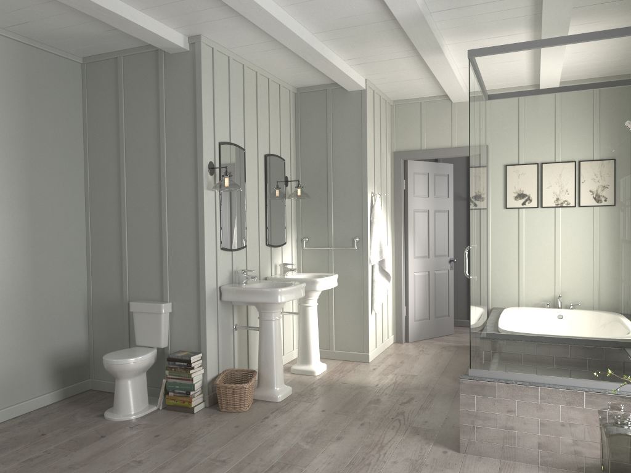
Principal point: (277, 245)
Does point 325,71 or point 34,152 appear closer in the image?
point 34,152

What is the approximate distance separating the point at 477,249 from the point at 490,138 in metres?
0.64

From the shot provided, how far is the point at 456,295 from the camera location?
23.8ft

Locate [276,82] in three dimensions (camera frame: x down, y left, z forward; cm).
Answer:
(-155, 0, 519)

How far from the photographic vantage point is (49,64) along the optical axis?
4232 mm

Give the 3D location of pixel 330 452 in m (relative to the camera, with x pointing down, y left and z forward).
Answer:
(1.24, -0.32, 3.25)

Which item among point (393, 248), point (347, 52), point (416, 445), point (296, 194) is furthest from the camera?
point (393, 248)

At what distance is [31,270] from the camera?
4.08 m

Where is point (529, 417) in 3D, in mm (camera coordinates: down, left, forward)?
(968, -1407, 3048)

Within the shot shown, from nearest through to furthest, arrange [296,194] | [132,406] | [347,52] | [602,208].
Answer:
[602,208] → [132,406] → [347,52] → [296,194]

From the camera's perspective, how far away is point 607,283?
9.51 ft

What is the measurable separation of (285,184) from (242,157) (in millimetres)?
875

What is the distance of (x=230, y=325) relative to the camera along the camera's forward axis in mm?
4423

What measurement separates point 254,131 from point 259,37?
35.3 inches

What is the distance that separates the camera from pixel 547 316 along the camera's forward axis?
119 inches

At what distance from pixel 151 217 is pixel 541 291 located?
111 inches

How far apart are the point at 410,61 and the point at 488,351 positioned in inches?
107

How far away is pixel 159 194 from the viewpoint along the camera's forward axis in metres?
4.25

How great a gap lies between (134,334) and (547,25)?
12.4 ft

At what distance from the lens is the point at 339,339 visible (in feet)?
18.1

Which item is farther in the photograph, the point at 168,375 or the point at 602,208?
the point at 168,375

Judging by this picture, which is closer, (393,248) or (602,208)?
(602,208)

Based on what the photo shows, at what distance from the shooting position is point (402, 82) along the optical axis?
5.46 m
